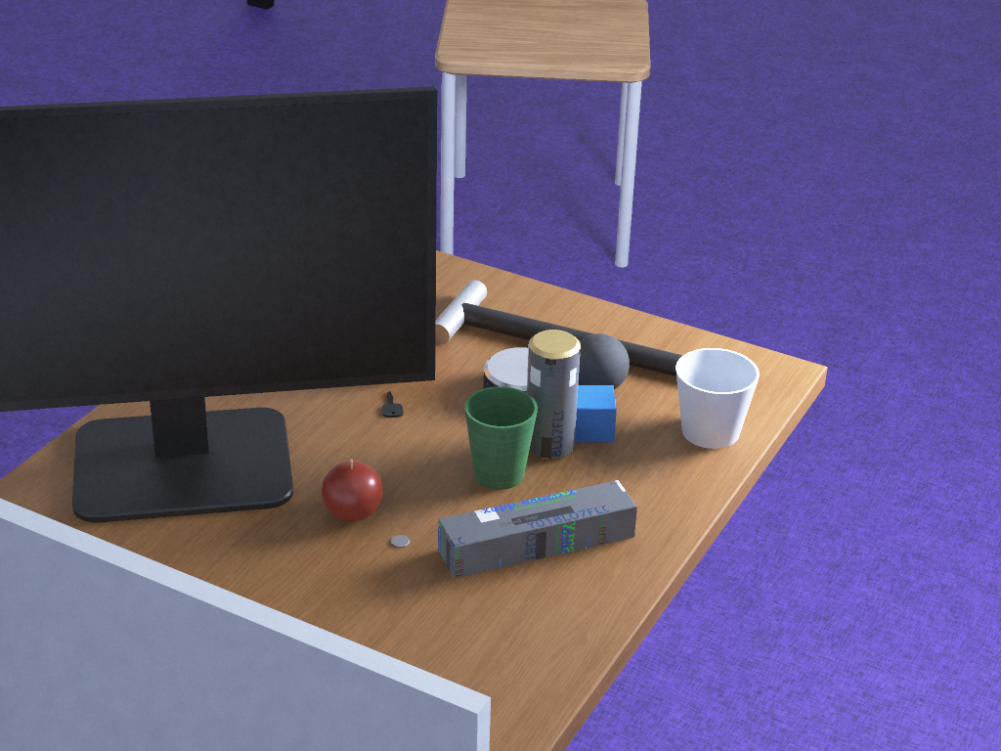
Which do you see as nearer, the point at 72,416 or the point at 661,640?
the point at 661,640

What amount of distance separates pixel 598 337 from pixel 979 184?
2.501 m

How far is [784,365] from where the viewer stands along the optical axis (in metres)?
2.019

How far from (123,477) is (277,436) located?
167mm

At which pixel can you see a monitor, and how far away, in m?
[211,278], 1.706 m

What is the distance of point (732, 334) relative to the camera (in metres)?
3.585

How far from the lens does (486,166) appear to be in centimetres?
418.2

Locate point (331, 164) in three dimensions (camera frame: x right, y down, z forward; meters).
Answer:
(-0.159, -0.199, 1.660)

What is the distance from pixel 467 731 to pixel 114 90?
11.348 feet

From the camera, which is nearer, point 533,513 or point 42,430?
point 533,513

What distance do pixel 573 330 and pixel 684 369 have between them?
7.21 inches

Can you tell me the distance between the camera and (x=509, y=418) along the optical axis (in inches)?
71.82

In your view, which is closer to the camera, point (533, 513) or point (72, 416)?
point (533, 513)

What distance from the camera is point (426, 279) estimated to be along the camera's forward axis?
1747 millimetres

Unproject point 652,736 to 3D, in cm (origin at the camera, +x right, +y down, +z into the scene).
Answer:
(22.8, 54.1, 263.6)

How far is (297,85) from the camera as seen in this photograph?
4.535 m

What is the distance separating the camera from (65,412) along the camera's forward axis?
3.296 m

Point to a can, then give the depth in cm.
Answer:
[553,392], 180.2 cm

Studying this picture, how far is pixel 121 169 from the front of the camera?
1627 millimetres
